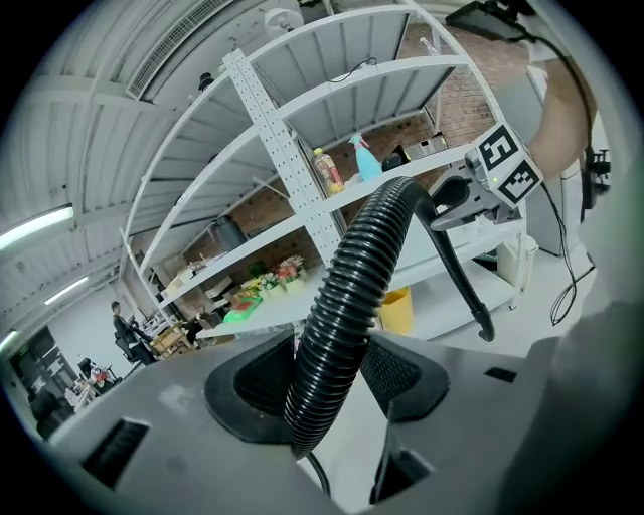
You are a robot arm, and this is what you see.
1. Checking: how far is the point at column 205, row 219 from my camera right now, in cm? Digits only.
110.5
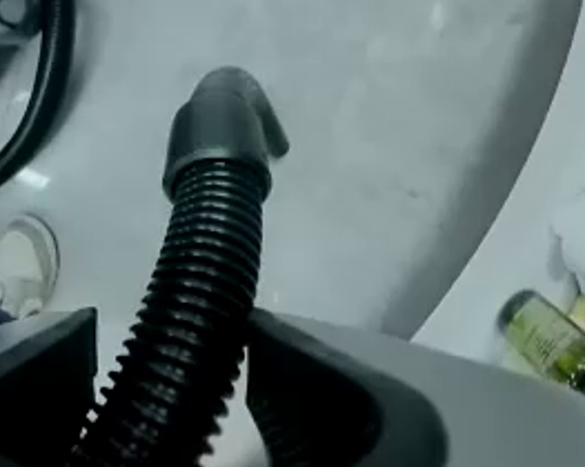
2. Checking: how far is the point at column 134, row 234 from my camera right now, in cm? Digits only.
43.6
